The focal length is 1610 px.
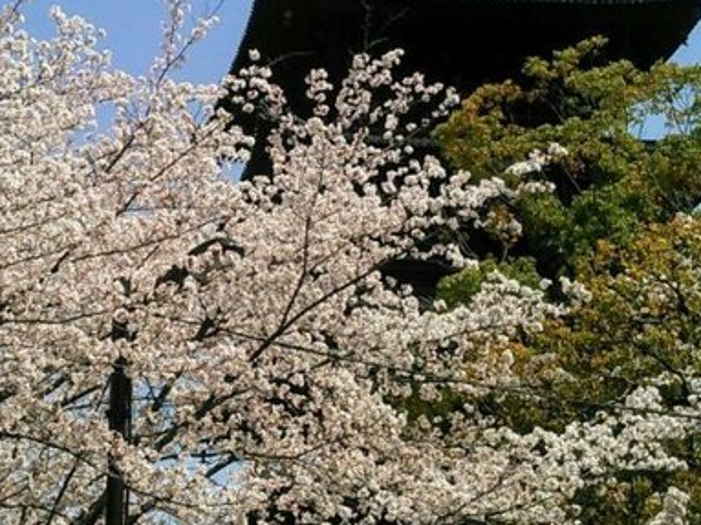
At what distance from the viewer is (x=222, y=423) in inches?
334

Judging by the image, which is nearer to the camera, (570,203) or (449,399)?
(449,399)

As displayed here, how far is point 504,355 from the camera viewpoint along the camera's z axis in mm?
11124

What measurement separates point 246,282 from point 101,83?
1.34m

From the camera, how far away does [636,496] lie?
11.9 m

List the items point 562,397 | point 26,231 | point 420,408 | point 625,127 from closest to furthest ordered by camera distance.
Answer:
1. point 26,231
2. point 562,397
3. point 420,408
4. point 625,127

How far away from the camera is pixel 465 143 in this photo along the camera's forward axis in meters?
17.5

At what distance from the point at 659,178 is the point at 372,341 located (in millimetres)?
7850

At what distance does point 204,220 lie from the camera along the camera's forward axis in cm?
879

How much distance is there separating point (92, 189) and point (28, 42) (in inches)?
32.7

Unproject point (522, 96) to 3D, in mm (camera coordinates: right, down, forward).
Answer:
(2006, -1955, 18989)

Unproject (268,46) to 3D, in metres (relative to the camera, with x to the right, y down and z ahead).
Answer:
(-1.27, -3.31, 24.61)

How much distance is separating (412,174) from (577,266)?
14.5 feet

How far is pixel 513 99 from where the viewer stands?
19393 millimetres

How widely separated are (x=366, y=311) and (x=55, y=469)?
6.23 feet

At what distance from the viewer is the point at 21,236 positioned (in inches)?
301

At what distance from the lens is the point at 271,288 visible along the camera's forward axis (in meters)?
8.55

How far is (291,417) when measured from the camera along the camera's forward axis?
29.0 ft

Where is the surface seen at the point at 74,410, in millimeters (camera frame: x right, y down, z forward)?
(-1496, 800, 8700)

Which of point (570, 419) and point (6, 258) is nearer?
point (6, 258)

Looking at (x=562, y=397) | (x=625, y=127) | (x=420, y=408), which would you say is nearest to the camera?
(x=562, y=397)

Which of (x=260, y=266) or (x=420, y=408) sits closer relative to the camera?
(x=260, y=266)

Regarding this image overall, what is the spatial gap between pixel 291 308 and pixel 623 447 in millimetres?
2151
